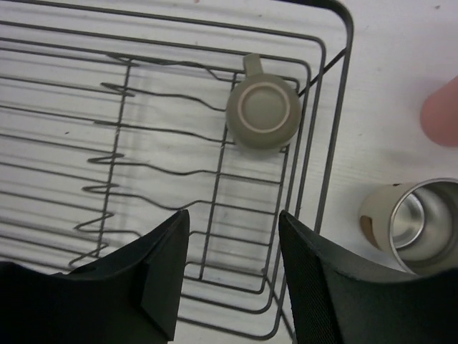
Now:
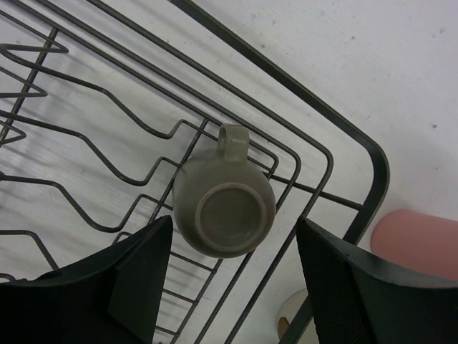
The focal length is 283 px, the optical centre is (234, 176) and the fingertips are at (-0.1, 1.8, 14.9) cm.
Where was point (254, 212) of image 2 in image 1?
[277, 97]
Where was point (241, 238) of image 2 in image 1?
[277, 119]
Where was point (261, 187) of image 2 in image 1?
[276, 80]
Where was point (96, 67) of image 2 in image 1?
[158, 76]
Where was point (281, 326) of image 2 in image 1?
[364, 225]
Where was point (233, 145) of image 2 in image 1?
[249, 63]
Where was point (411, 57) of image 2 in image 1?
out of view
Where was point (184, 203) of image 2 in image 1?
[232, 118]
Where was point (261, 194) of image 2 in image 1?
[278, 84]
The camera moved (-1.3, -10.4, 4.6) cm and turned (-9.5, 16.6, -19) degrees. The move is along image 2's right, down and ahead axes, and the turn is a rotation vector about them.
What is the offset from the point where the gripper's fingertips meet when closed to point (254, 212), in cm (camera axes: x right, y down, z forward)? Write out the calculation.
Match in image 1: (277, 97)
Lens distortion: small
Corrected for the turn = (277, 97) rotated by (9.5, -16.6, 19) degrees = (228, 52)
Parallax in y = 52 − 212 = -160 px
Pixels from centre = 52 − 176 = -124 px
Depth = (focal length × move down − pixels from centre × move ahead) ÷ parallax = (283 × (-10.4) − (-124) × 4.6) ÷ (-160) = (-2943.2 − (-570.4)) ÷ (-160) = -2372.8 ÷ (-160) = 14.8 cm
Right of the camera = (x − centre x) × depth ÷ focal length = (254 − 234) × 14.8 ÷ 283 = 1.0 cm
Down from the camera = (y − centre y) × depth ÷ focal length = (212 − 176) × 14.8 ÷ 283 = 1.9 cm
From the fingertips = (right, down, depth) − fingertips = (1.0, 1.9, 14.8) − (-0.1, 1.8, 14.9) = (1.1, 0.1, -0.1) cm
Would the fingertips close on that exact spot? yes
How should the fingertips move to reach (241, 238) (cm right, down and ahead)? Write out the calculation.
Match in image 1: (277, 119)
Lens distortion: small
Corrected for the turn = (277, 119) rotated by (9.5, -16.6, 19) degrees = (221, 74)
Parallax in y = 74 − 238 = -164 px
Pixels from centre = 74 − 176 = -102 px
Depth = (focal length × move down − pixels from centre × move ahead) ÷ parallax = (283 × (-10.4) − (-102) × 4.6) ÷ (-164) = (-2943.2 − (-469.2)) ÷ (-164) = -2474 ÷ (-164) = 15.1 cm
Right of the camera = (x − centre x) × depth ÷ focal length = (241 − 234) × 15.1 ÷ 283 = 0.4 cm
Down from the camera = (y − centre y) × depth ÷ focal length = (238 − 176) × 15.1 ÷ 283 = 3.3 cm
From the fingertips = (right, down, depth) − fingertips = (0.4, 3.3, 15.1) − (-0.1, 1.8, 14.9) = (0.5, 1.5, 0.2) cm
Would the fingertips close on that exact spot? maybe
